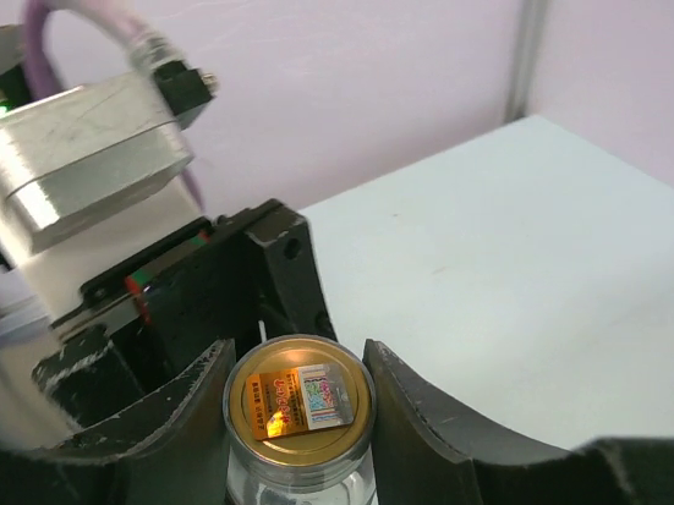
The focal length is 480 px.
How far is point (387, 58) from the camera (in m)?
0.763
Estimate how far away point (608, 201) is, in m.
0.720
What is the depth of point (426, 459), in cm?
7.6
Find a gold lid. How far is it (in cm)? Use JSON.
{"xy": [318, 446], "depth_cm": 11.0}
